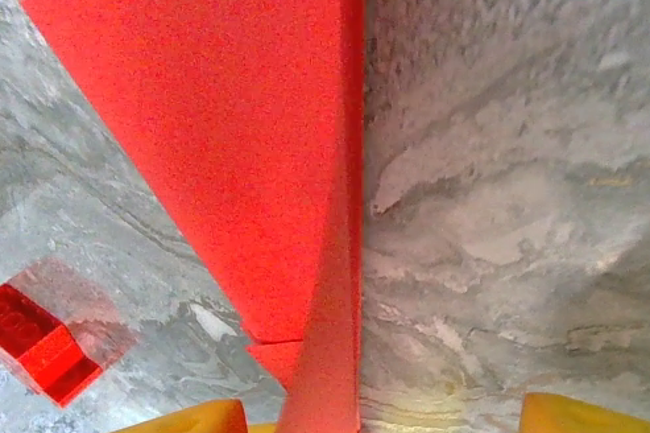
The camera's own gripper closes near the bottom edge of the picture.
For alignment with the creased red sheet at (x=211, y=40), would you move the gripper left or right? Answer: left
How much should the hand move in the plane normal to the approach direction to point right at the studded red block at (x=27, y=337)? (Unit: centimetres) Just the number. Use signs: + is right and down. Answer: [-22.2, 12.8]
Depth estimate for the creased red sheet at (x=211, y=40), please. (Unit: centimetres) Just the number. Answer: 9.3
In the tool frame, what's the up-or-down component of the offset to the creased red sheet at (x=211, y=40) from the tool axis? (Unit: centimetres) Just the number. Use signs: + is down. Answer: -6.3
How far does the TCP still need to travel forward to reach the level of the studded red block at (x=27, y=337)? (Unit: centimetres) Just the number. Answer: 19.2
